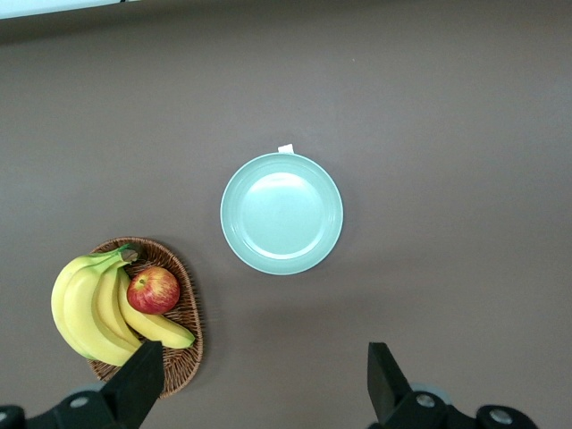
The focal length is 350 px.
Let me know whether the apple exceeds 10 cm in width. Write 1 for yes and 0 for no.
0
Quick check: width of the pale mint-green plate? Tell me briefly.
Around 19.6 cm, I'd say.
